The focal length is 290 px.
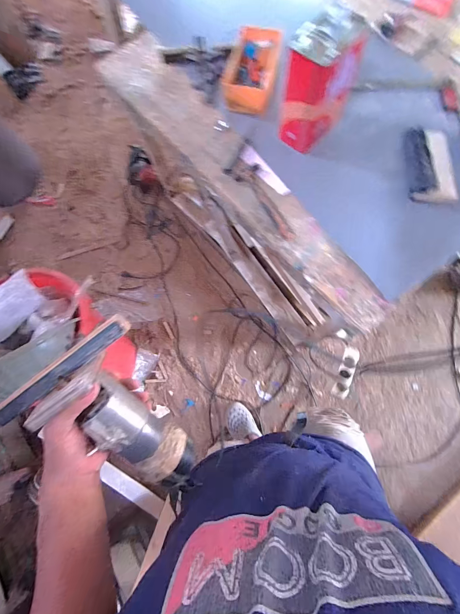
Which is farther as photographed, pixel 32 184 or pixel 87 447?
pixel 32 184

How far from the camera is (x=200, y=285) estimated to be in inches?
63.63

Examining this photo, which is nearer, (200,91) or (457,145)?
(457,145)

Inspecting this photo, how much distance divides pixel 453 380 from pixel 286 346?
0.859 m

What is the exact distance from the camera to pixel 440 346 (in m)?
1.499

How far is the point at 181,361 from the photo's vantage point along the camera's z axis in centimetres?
153.2

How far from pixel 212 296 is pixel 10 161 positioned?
4.972ft

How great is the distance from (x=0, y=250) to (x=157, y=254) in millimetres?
962

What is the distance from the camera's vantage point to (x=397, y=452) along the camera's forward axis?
1387 millimetres

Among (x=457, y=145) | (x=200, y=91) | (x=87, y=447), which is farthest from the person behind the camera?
(x=200, y=91)

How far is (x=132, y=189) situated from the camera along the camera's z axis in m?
1.817

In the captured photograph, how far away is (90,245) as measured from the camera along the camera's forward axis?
1.740 metres

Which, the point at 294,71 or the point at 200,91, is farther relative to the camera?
the point at 200,91

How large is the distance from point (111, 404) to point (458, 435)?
1.706 metres

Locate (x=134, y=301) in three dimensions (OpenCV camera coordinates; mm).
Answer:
(-540, -29, 1618)

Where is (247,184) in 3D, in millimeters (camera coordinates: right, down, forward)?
(48, -336, 788)

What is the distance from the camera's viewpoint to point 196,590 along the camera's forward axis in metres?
0.220

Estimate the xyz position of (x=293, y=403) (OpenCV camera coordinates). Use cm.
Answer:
(32.0, 48.9, 145.2)

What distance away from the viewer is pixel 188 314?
158.9 cm

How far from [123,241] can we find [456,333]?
75.82 inches

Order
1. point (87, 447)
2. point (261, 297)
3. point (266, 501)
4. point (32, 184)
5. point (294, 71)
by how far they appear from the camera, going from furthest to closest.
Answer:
point (32, 184), point (261, 297), point (294, 71), point (87, 447), point (266, 501)

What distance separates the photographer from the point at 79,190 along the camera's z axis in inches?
73.62

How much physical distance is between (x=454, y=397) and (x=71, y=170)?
264.5cm
